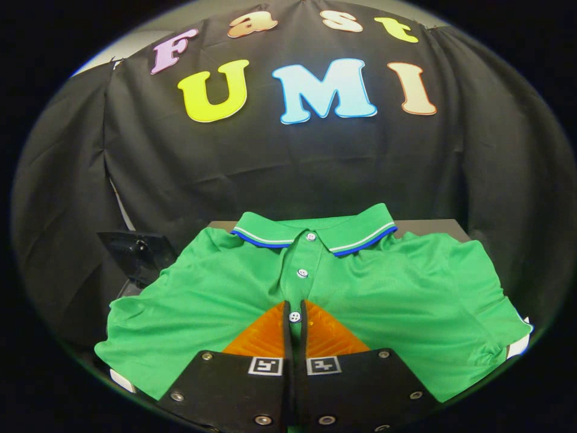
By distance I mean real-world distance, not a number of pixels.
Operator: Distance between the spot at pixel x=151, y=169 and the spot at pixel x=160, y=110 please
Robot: 31.6 cm
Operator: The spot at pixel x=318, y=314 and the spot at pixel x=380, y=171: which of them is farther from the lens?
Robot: The spot at pixel x=380, y=171
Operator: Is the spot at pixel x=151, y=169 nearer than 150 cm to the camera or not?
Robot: Yes
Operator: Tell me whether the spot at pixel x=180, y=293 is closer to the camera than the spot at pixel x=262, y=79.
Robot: Yes
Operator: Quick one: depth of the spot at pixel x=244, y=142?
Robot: 71.8 cm
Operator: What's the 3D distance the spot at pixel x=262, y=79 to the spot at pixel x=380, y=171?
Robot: 63.5 cm
